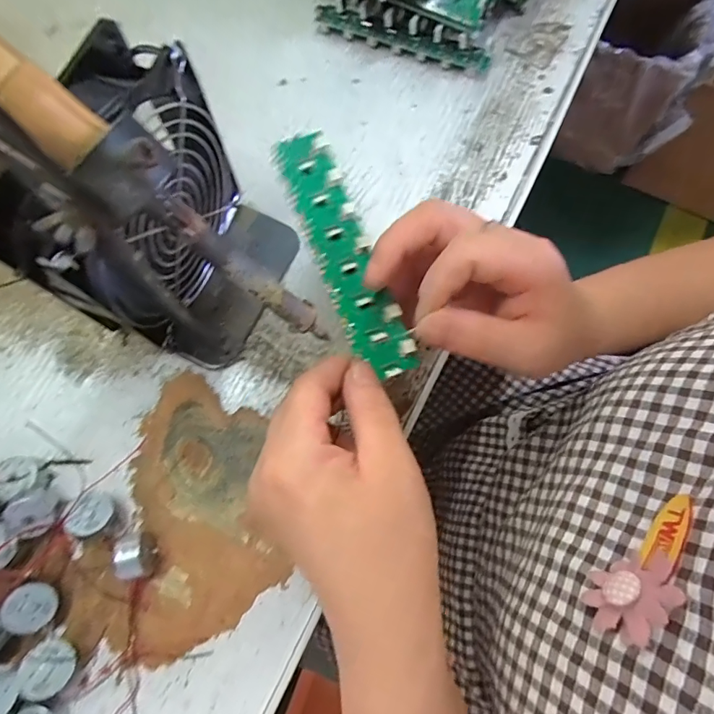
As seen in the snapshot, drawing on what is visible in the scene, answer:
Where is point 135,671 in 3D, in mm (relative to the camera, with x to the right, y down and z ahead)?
(-118, 168, 243)

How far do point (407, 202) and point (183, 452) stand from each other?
0.726 ft

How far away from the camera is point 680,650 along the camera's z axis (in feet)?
0.532

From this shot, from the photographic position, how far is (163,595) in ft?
0.828

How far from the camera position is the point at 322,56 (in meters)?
0.352

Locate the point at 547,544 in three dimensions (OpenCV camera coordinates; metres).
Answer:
(0.095, 0.094, 0.227)

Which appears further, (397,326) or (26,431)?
(26,431)

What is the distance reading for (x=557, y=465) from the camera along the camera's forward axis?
261mm

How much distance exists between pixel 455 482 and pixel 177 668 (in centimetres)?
26.0

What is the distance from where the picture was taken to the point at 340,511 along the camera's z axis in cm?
16.9

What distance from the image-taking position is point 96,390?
0.923ft

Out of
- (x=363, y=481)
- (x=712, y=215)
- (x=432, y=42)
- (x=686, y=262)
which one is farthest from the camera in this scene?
(x=712, y=215)

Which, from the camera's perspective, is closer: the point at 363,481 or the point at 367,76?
the point at 363,481

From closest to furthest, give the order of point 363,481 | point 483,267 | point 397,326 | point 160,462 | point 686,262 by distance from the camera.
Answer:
point 363,481
point 483,267
point 397,326
point 160,462
point 686,262

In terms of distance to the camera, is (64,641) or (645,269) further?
(645,269)

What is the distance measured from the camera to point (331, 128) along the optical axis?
0.332 m

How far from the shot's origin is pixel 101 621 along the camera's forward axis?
0.249m

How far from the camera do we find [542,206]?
3.506ft

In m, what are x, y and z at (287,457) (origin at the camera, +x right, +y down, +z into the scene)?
(-0.027, 0.039, 0.177)

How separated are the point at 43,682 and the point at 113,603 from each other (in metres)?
0.042

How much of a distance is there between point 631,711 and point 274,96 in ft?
1.326

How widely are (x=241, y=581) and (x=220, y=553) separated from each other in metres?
0.019

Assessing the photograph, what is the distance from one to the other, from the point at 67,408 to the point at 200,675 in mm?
170
